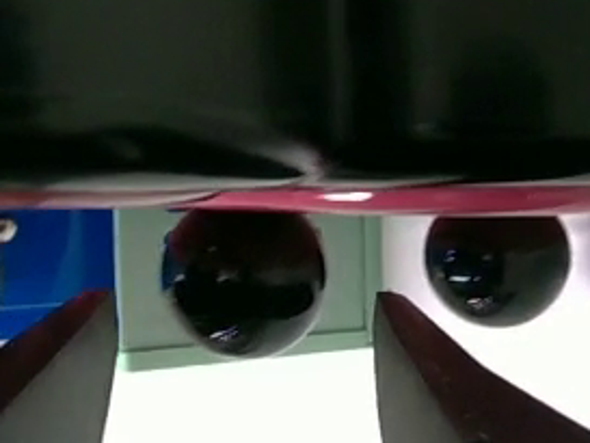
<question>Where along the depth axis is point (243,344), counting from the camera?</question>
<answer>Looks like 15.9 centimetres.</answer>
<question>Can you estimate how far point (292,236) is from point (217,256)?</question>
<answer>I'd say 1.5 centimetres.</answer>
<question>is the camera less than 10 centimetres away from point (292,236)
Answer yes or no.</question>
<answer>No.</answer>
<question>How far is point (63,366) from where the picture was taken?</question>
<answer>Close to 11.1 centimetres.</answer>
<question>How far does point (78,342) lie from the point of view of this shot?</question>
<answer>It's 11.8 centimetres away.</answer>
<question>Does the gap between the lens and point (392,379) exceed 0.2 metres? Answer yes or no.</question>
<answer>No.</answer>
